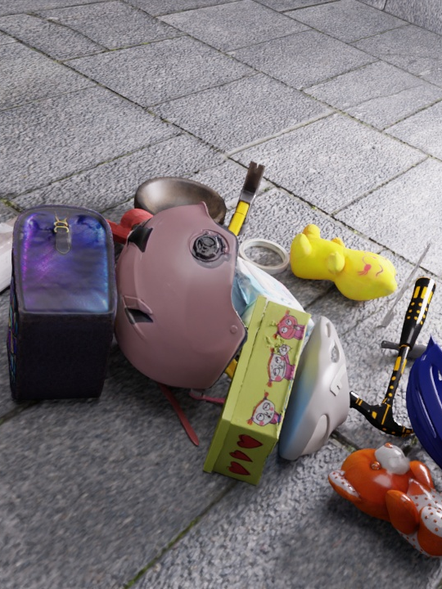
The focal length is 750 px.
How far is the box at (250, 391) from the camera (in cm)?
98.0
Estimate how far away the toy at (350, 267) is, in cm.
130.6
